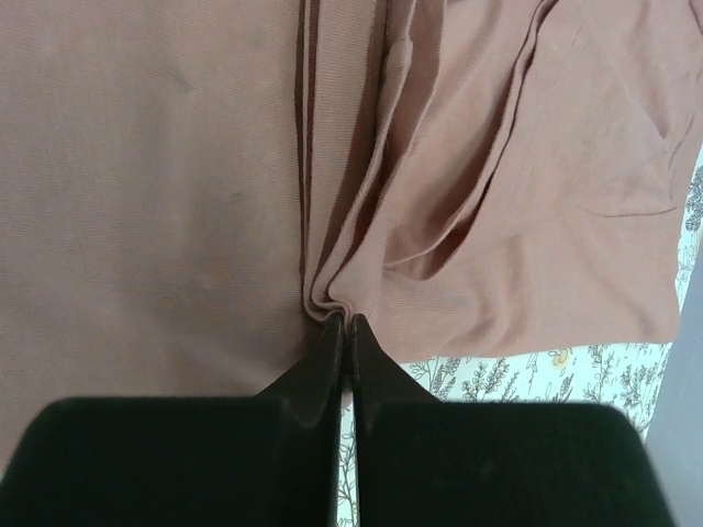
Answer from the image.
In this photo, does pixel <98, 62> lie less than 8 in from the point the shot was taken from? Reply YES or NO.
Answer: YES
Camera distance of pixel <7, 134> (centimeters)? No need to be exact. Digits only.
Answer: 10
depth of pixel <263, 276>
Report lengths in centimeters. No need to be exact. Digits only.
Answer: 14
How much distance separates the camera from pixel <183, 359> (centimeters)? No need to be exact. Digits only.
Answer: 14
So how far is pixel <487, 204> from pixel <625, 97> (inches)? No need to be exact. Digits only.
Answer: 4
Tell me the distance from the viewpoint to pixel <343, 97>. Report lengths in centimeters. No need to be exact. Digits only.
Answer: 14
